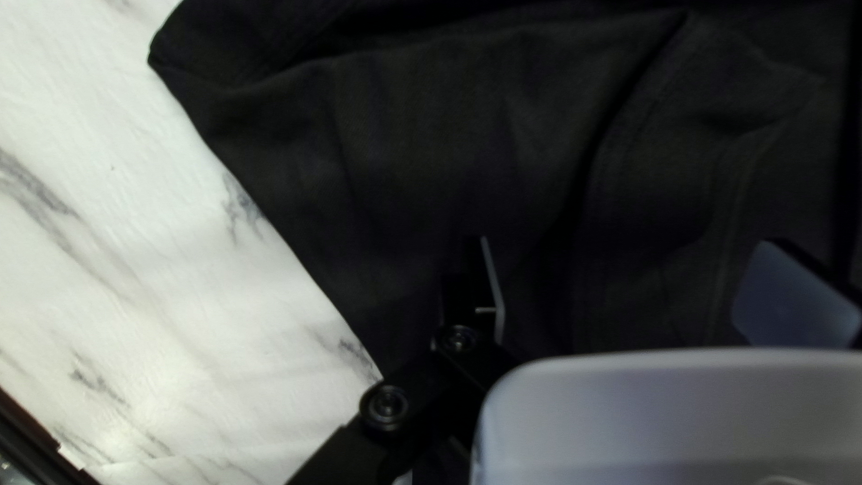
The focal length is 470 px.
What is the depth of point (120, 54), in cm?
17.3
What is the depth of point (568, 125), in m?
0.160
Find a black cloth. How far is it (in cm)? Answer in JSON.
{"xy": [603, 132], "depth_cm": 15.9}
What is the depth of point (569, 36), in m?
0.146
